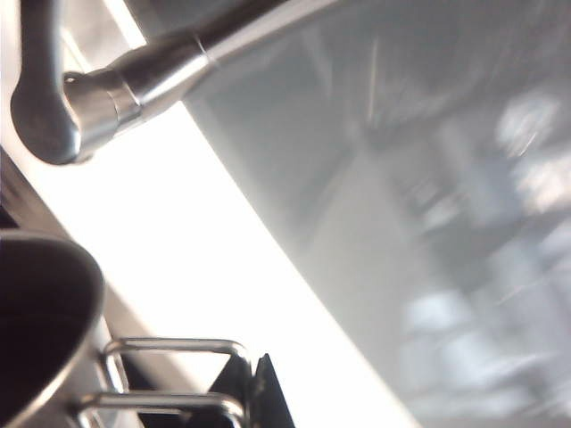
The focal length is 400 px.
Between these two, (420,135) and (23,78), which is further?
(420,135)

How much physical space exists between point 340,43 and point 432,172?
114 millimetres

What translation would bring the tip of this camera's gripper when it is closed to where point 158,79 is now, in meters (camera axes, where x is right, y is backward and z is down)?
(-0.069, -0.144, -0.116)

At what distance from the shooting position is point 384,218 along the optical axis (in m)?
0.33

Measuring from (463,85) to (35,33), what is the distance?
0.794 ft

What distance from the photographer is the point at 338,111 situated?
29.9 centimetres

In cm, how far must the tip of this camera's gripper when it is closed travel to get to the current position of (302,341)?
33.3

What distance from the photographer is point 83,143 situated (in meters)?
0.21

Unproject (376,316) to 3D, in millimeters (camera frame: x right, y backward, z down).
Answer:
(82, -384, 98)

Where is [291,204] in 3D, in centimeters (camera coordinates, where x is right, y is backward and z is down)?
(0.1, -35.0, -0.7)

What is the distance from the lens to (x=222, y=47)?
22.6 cm

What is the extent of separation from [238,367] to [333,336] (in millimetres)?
335

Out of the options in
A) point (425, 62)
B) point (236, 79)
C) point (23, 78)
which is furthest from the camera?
point (236, 79)

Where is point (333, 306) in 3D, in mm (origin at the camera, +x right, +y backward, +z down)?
(41, -392, 90)

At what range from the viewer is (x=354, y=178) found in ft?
1.05

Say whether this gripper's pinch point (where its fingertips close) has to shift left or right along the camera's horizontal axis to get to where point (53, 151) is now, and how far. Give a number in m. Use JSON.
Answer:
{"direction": "left", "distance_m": 0.112}

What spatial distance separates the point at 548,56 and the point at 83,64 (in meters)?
0.32

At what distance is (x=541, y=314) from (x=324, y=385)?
222 mm

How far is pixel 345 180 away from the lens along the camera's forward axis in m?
0.32

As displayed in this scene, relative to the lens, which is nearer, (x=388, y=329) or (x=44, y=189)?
(x=44, y=189)

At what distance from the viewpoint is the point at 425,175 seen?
0.994 feet

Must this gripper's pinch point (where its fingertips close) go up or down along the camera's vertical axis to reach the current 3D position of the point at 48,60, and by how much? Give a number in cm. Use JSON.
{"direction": "up", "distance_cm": 10.6}

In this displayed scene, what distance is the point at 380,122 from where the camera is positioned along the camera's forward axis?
0.965 ft

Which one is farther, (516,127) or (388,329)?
(388,329)

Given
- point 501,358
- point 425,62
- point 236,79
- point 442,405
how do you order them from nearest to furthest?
point 425,62
point 236,79
point 501,358
point 442,405

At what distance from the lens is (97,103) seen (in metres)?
0.22

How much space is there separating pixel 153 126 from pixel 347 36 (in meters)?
0.17
